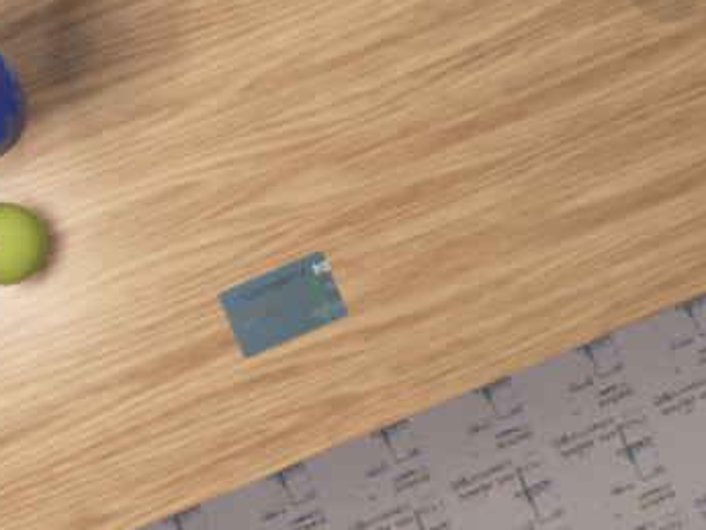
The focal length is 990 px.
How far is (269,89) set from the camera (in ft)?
2.459

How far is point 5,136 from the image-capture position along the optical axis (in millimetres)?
676

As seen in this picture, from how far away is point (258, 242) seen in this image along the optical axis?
74.8 centimetres

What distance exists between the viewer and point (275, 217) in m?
0.750

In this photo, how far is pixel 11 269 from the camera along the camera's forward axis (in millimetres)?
670

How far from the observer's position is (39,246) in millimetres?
683
